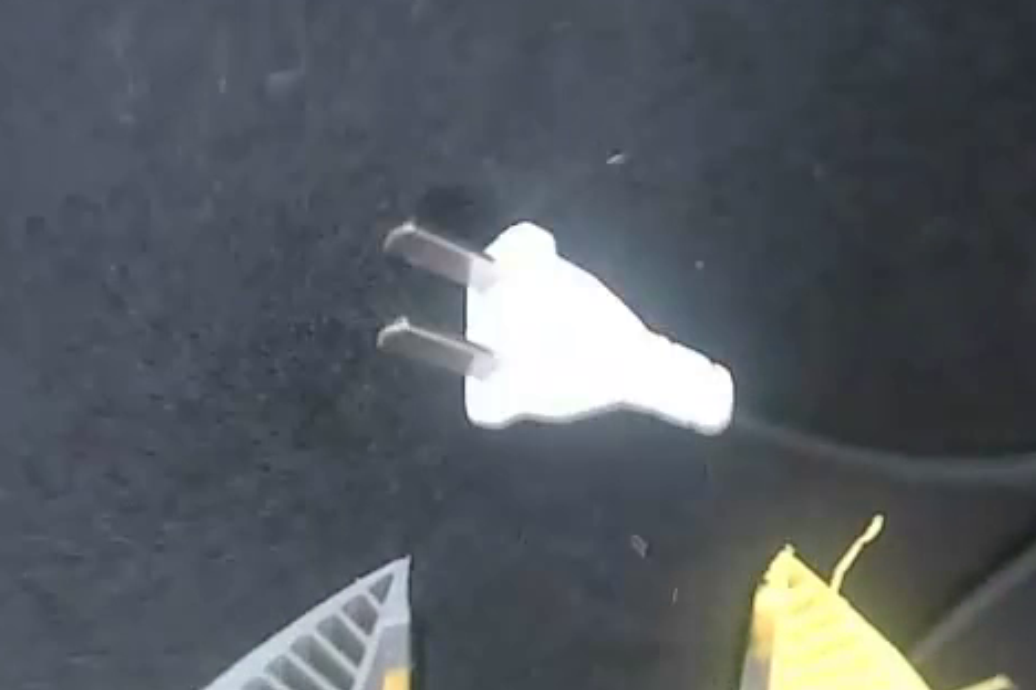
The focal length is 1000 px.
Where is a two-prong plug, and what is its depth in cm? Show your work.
Location: (565, 357)
Endpoints: (555, 420), (559, 252)
Span in the image = √((559 − 555)² + (420 − 252)²) = 168 px
True span ≈ 2.3 cm
Distance from the camera = focal length × true span / span in the image = 1000 × 2.3 / 168 = 13.7 cm
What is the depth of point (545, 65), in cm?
12.0
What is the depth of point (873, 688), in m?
0.101
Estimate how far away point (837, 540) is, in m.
0.161
